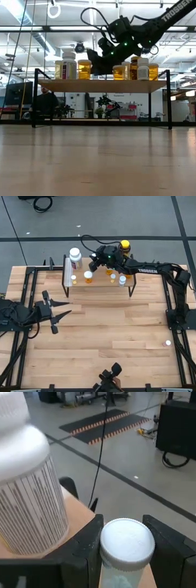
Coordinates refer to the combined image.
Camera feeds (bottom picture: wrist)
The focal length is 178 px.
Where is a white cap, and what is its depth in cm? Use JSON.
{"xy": [127, 567], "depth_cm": 7.6}
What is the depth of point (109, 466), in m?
2.08
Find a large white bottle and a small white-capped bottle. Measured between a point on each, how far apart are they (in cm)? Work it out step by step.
Large white bottle: pixel (7, 490), depth ≈ 11.3 cm
Small white-capped bottle: pixel (126, 541), depth ≈ 8.2 cm
Difference in the image plane ≈ 7.7 cm
Depth difference = 11.3 - 8.2 = 3.1 cm
Straight-line distance = sqrt(difference in the image plane^2 + depth difference^2) = sqrt(7.7^2 + 3.1^2) = 8.3 cm
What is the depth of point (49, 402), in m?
4.19
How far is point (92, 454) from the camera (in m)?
2.30
